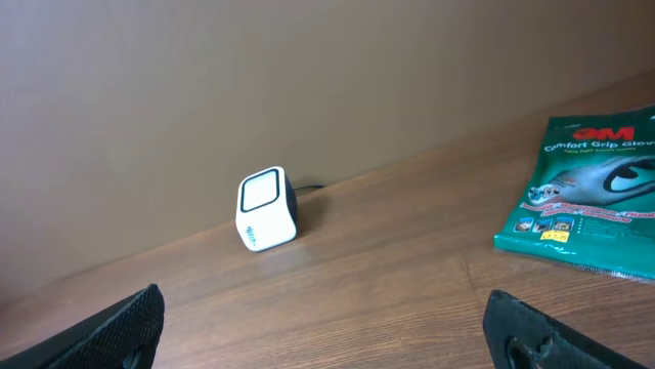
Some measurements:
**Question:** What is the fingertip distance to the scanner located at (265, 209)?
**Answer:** 43.1 cm

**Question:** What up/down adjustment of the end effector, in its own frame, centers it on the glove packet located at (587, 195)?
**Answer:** 8.0 cm down

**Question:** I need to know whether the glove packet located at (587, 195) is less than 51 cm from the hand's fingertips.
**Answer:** yes

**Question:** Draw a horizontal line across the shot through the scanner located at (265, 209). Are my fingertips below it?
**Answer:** yes

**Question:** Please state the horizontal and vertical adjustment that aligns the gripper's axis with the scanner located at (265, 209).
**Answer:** 9.4 cm left / 18.0 cm down

